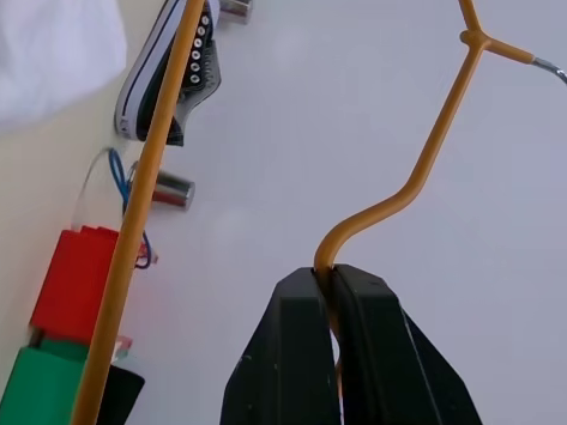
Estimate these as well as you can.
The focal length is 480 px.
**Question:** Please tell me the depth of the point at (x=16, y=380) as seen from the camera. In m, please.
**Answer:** 0.45

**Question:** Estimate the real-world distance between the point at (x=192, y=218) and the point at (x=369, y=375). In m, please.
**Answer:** 0.65

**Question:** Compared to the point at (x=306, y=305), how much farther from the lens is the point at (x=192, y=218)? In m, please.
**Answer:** 0.63

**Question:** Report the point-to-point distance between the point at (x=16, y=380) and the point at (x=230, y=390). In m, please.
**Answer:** 0.49

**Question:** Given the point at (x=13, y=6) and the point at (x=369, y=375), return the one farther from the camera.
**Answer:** point at (x=13, y=6)

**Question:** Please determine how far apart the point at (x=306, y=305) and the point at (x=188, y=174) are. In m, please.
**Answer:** 0.66

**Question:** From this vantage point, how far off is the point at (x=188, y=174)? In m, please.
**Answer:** 0.72

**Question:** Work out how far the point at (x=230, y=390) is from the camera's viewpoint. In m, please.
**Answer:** 0.07

